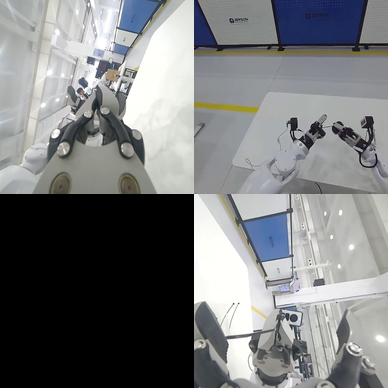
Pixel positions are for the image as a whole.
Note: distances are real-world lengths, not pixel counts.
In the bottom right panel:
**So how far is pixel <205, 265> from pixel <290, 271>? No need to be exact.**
10 ft

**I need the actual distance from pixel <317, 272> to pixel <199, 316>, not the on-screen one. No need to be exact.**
17 ft

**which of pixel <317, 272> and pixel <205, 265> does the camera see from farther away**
pixel <317, 272>

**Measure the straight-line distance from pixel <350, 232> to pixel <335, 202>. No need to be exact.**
4 ft

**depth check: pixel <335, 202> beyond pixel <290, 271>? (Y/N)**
Y

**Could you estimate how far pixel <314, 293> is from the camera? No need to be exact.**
12 ft

